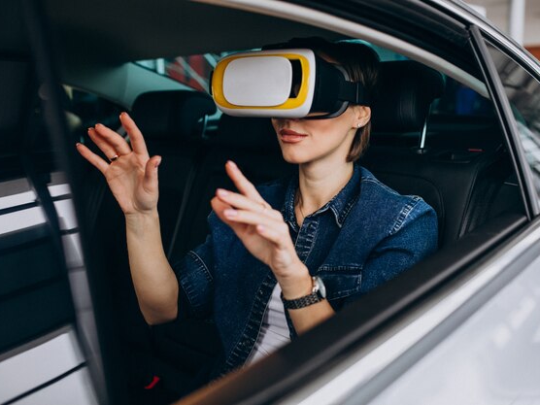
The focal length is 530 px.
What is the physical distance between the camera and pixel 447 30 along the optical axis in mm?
1108

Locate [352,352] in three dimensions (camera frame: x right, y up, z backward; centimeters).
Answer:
(12, -21, -76)

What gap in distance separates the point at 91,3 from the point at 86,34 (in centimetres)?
44

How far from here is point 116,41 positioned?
2612 millimetres

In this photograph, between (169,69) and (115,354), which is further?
(169,69)

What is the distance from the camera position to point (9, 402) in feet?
1.78

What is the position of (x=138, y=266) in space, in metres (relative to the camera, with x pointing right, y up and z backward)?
(-0.36, -0.18, -1.45)

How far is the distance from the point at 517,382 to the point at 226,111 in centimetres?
90

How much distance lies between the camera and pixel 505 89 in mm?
1306

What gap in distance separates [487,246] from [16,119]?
919mm

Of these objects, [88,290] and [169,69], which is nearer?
[88,290]

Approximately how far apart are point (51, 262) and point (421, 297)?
0.60m

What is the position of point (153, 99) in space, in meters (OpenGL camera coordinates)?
(-0.61, 0.54, -2.79)

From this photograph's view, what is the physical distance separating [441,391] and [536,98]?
3.63ft

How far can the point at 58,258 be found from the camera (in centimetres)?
58

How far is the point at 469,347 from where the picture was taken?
0.91 m

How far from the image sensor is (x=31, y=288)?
22.6 inches

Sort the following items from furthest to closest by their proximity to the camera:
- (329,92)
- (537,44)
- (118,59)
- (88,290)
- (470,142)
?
(537,44), (118,59), (470,142), (329,92), (88,290)

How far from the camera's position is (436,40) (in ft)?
3.76

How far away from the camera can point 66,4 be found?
201 cm

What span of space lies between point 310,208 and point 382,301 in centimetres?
74

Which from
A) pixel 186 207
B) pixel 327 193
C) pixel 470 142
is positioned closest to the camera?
pixel 327 193
